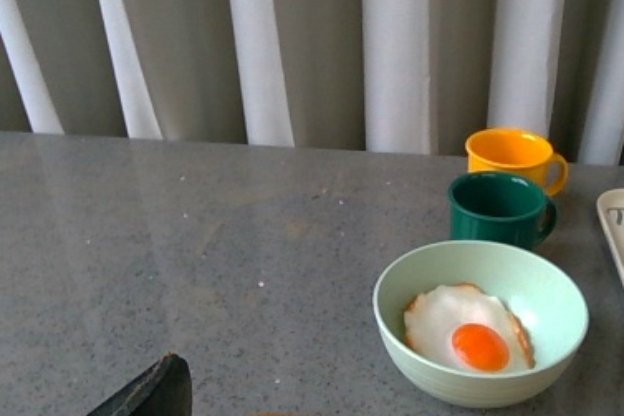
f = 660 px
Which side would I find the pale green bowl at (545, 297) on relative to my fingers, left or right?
right
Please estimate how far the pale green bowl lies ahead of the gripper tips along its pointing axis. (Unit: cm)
around 28.2 cm
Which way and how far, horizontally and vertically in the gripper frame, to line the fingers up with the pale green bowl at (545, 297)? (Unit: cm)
right: 9.4 cm, down: 18.2 cm
